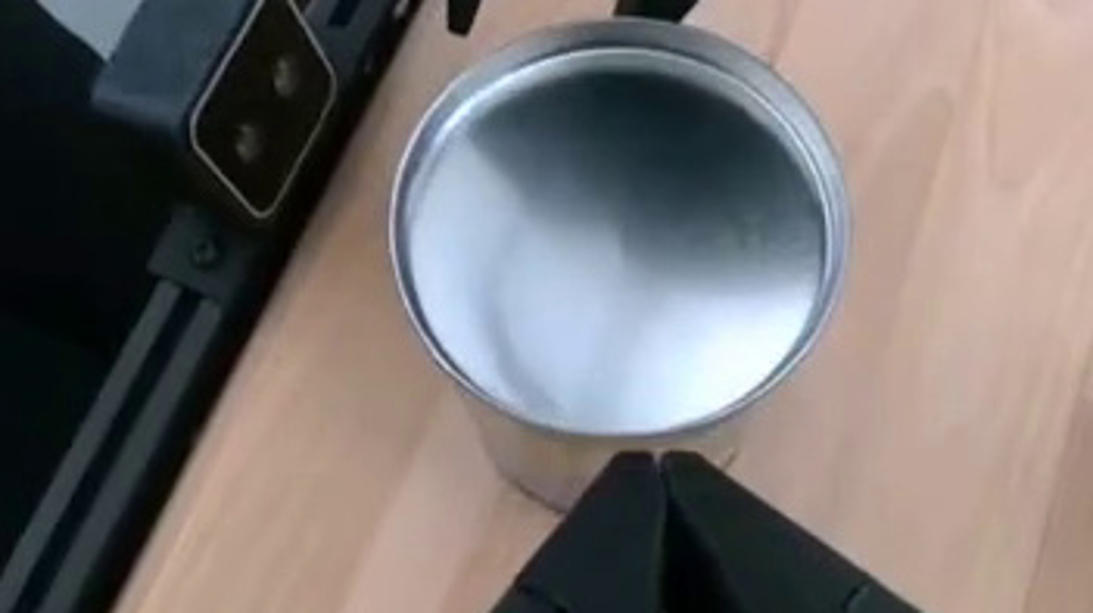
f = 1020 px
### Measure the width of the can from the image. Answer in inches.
Close to 2.7 inches.

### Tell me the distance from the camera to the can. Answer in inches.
About 5.9 inches from the camera.

